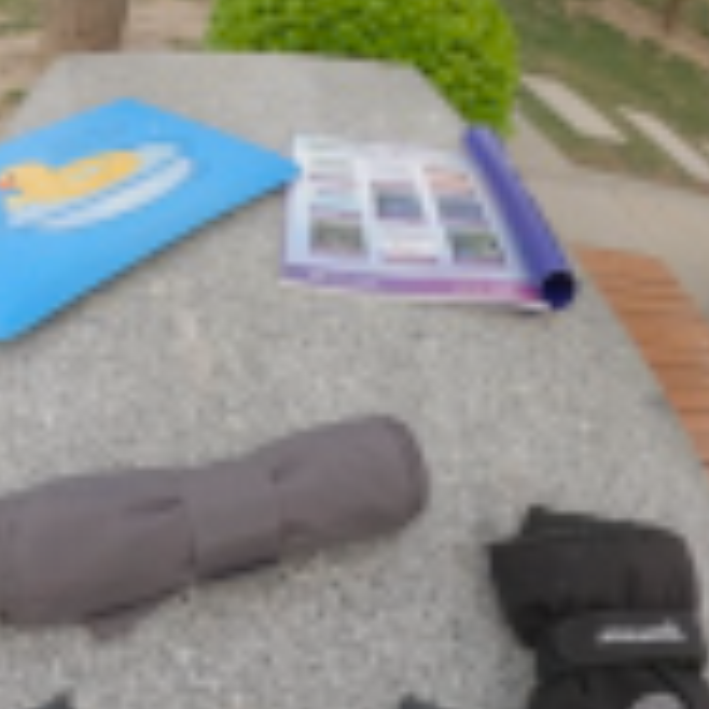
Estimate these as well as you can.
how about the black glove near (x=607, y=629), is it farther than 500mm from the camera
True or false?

False

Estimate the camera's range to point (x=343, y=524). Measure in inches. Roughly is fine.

11in.

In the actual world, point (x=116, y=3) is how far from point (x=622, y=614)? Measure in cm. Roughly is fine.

Just about 295cm.

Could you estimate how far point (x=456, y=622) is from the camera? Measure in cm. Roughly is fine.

Somewhere near 29cm.

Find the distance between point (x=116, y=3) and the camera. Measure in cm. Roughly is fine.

Close to 244cm.

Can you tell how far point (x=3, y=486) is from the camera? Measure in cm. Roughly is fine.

30cm.

